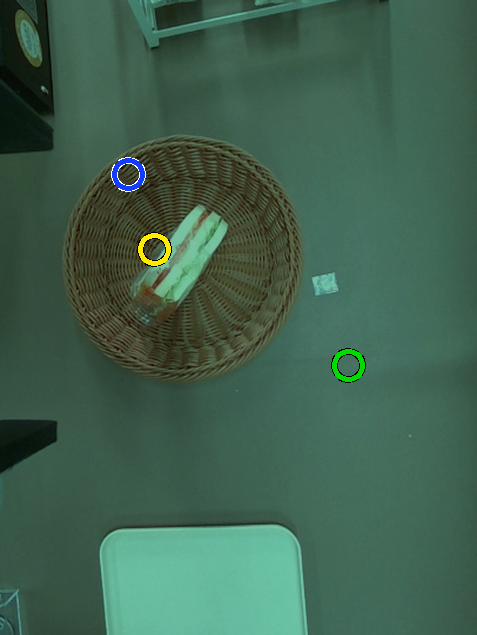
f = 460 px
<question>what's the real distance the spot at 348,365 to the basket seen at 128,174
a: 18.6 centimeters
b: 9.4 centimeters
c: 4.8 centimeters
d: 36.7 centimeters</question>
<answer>d</answer>
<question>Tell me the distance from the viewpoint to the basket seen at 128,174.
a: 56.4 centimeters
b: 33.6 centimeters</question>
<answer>a</answer>
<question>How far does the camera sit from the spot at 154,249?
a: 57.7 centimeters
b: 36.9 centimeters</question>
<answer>a</answer>
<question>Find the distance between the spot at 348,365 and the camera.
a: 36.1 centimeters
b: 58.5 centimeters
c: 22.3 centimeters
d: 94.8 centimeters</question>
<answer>b</answer>
